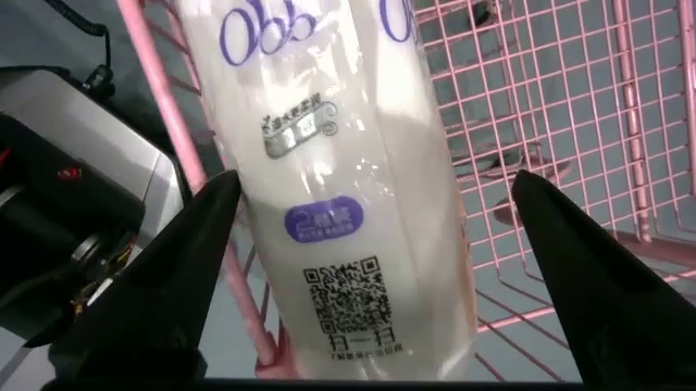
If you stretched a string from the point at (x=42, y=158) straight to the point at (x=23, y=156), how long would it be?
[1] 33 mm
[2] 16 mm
1
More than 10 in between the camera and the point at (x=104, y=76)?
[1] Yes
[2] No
1
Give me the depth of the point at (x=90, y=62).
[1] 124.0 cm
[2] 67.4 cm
2
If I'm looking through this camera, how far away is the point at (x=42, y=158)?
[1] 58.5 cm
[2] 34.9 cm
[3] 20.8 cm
1
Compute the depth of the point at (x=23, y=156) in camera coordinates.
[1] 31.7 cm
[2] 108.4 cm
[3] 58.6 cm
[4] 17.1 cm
3
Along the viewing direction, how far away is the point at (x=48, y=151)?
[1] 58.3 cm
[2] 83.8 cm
1
